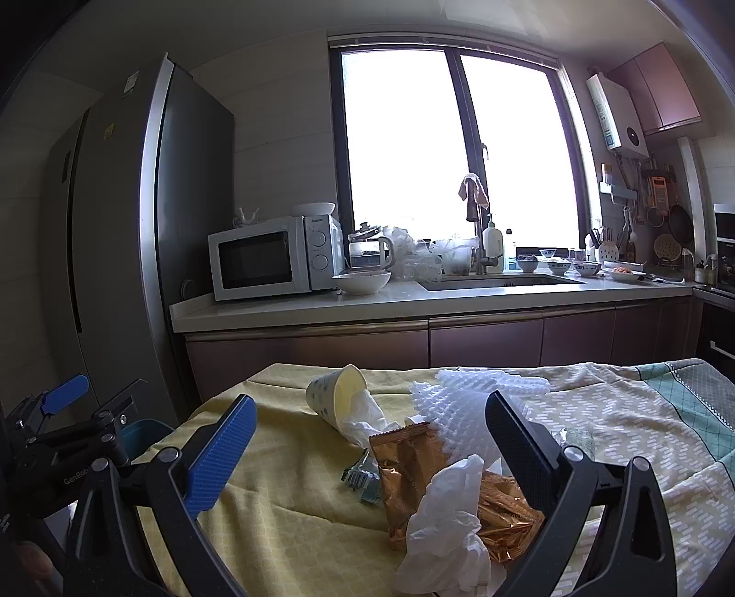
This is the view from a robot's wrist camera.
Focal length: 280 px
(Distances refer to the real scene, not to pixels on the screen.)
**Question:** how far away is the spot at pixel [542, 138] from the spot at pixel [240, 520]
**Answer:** 76.2 inches

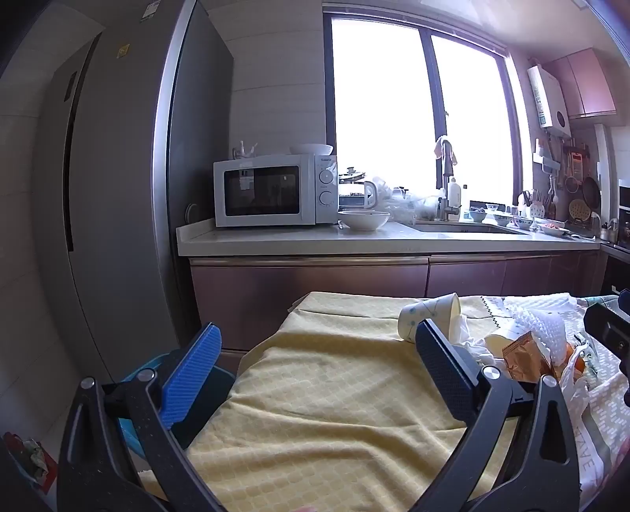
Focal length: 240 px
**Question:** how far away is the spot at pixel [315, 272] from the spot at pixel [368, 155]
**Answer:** 34.4 inches

